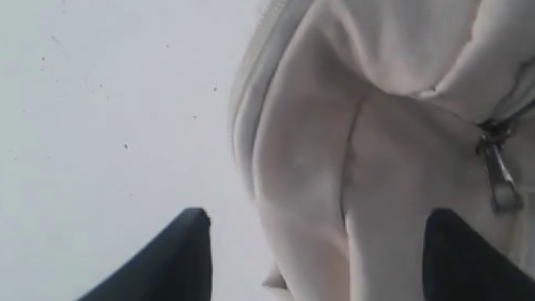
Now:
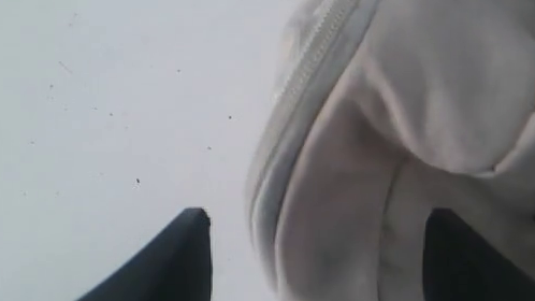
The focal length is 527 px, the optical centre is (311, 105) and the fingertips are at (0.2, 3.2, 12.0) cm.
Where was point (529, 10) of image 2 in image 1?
out of view
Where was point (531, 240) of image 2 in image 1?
[473, 168]
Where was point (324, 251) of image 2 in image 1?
[296, 164]
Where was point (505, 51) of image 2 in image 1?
out of view
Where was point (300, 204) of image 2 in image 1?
[275, 120]
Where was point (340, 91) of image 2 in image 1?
[309, 19]
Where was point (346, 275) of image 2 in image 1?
[314, 188]
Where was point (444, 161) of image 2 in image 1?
[394, 83]
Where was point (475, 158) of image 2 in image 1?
[419, 79]
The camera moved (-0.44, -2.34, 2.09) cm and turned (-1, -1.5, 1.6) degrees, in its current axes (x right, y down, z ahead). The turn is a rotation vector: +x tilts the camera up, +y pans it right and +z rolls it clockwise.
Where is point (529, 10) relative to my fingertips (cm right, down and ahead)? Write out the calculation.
Same point in image 1: out of view, so can't triangulate
Depth by eye ≈ 15.7 cm
Right of the camera = (x - centre x) · depth / focal length = (529 - 311) · 15.7 / 527 = 6.5 cm
Down from the camera = (y - centre y) · depth / focal length = (10 - 105) · 15.7 / 527 = -2.8 cm
Offset = (right, down, depth) - fingertips = (6.5, -2.8, 15.7) - (0.2, 3.2, 12.0) = (6.3, -6.0, 3.7) cm
Between the fingers? no
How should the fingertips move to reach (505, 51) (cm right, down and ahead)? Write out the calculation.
Same point in image 1: out of view, so can't triangulate
Depth by eye ≈ 14.9 cm
Right of the camera = (x - centre x) · depth / focal length = (505 - 311) · 14.9 / 527 = 5.5 cm
Down from the camera = (y - centre y) · depth / focal length = (51 - 105) · 14.9 / 527 = -1.5 cm
Offset = (right, down, depth) - fingertips = (5.5, -1.5, 14.9) - (0.2, 3.2, 12.0) = (5.3, -4.7, 2.9) cm
Between the fingers? no
